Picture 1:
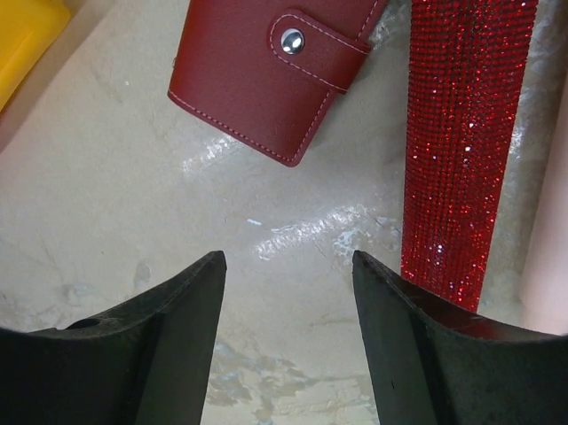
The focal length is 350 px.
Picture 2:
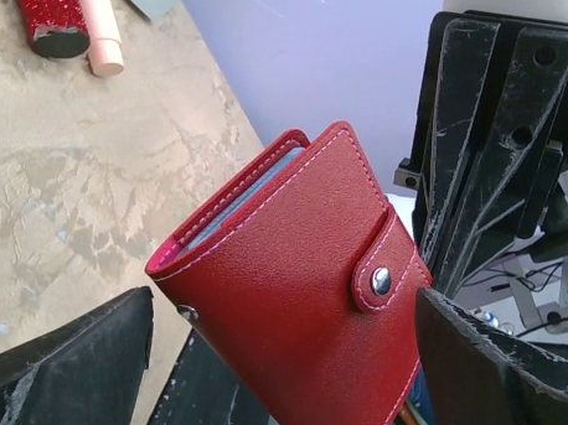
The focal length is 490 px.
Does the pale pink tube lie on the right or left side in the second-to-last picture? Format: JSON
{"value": "right"}

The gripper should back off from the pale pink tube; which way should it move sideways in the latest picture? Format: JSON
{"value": "right"}

